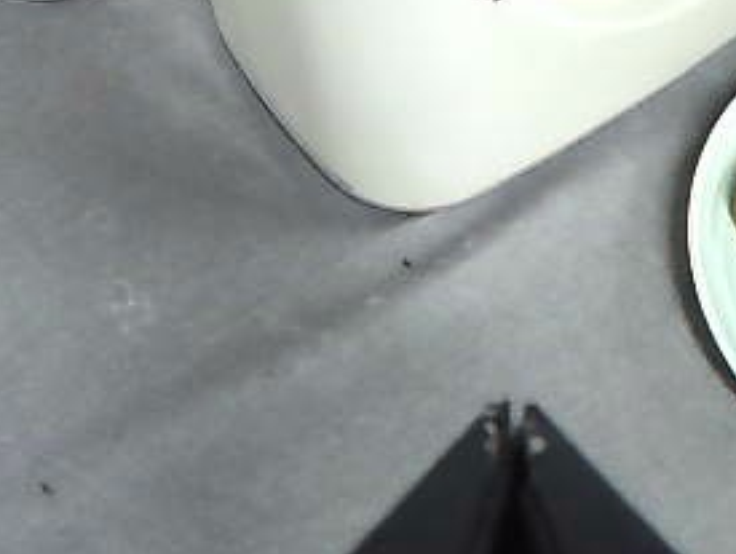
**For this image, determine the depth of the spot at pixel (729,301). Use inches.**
17.4

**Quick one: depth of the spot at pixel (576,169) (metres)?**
0.474

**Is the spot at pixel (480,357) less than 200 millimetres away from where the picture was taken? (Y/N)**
N

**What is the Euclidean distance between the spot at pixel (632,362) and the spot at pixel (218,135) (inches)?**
7.4

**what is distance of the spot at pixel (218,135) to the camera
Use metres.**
0.494

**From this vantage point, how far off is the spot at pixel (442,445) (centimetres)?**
43.6

